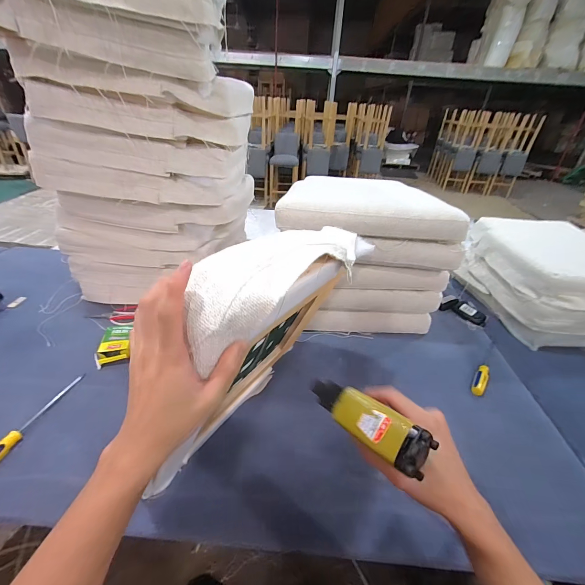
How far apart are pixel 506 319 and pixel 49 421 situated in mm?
1343

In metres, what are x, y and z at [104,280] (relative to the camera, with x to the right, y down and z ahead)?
(-0.618, -0.040, 0.977)

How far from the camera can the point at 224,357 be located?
290 millimetres

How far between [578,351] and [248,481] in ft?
3.442

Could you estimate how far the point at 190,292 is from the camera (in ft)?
0.895

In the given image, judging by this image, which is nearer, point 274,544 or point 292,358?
point 274,544

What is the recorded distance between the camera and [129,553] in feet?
3.237

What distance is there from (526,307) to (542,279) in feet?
0.310

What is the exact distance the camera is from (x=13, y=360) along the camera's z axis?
2.610 feet

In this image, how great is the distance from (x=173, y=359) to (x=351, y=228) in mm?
621

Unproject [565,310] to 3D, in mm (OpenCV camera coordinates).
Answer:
(763, 50, 829)

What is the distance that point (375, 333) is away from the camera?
99.7 cm

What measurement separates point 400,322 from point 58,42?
44.21 inches

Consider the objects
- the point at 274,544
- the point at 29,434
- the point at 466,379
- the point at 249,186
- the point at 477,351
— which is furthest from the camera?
the point at 249,186

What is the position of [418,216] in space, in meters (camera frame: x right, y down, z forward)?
(0.321, -0.194, 0.755)

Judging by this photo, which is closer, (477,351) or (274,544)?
(274,544)

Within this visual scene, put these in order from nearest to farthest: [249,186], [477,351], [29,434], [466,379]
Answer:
[29,434] → [466,379] → [477,351] → [249,186]

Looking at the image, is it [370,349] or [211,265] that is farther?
[370,349]

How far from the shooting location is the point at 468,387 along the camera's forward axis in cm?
81.5

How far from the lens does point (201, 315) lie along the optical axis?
0.267 m

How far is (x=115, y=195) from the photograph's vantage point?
2.702 feet

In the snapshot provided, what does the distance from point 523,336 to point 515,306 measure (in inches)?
3.89

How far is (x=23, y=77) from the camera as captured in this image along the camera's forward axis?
69.8cm
